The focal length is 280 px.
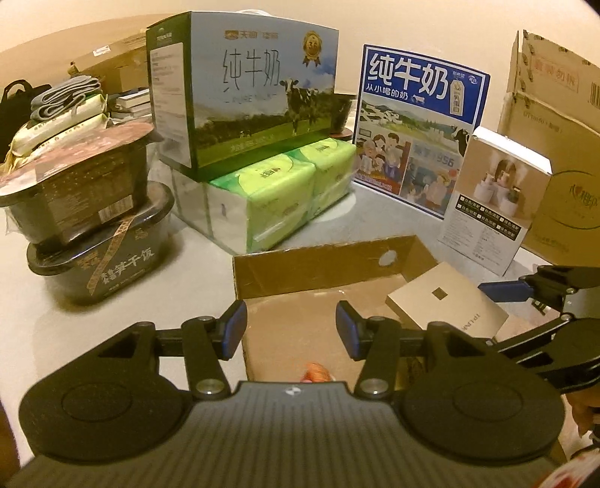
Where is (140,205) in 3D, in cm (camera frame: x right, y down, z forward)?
(-17.6, -3.7, 28.8)

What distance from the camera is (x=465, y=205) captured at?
350 millimetres

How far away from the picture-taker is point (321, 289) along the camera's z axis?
1.024 feet

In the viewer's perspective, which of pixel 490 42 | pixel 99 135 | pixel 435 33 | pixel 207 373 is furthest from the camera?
pixel 435 33

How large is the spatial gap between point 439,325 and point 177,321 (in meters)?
0.26

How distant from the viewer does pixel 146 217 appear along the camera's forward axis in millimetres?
278

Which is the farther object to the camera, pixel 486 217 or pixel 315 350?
pixel 486 217

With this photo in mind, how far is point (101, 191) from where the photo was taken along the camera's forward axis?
0.23 meters

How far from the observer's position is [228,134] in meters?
0.31

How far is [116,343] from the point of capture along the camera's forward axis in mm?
74

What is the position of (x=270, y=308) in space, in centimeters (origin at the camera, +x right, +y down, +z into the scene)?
(-2.4, 7.5, 28.6)

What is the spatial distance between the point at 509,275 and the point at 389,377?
1.407 ft

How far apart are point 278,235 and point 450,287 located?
8.60 inches

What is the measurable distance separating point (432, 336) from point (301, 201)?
298mm

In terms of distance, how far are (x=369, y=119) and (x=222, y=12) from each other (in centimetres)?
32.8

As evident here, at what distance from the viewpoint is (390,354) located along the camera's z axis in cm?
7.4

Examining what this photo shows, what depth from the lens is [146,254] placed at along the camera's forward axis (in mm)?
299

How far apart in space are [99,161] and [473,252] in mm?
495

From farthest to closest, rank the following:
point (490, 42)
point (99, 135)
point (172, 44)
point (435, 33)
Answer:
point (435, 33), point (490, 42), point (99, 135), point (172, 44)

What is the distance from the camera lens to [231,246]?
35.1 cm

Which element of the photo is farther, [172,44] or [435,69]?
[435,69]

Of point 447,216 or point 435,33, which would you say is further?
point 435,33

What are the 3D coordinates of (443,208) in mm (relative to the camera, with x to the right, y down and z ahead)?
(271, -53, 449)
